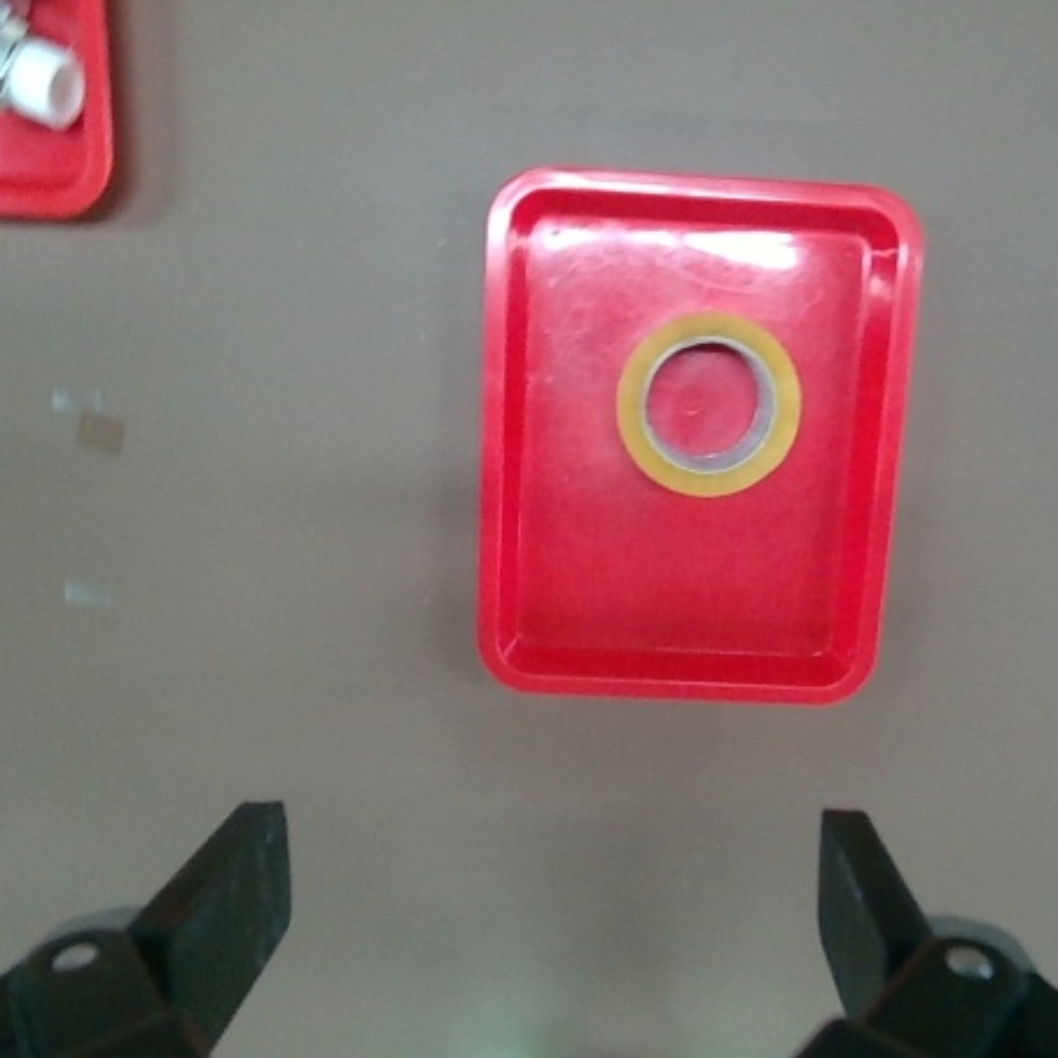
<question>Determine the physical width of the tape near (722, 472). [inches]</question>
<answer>4.4 in</answer>
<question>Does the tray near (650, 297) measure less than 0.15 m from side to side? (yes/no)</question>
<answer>No</answer>
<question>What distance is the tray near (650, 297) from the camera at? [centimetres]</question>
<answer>58.0 cm</answer>
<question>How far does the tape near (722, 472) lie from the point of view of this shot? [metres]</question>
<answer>0.564 m</answer>
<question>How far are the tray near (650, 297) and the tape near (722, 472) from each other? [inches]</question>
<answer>4.8 in</answer>
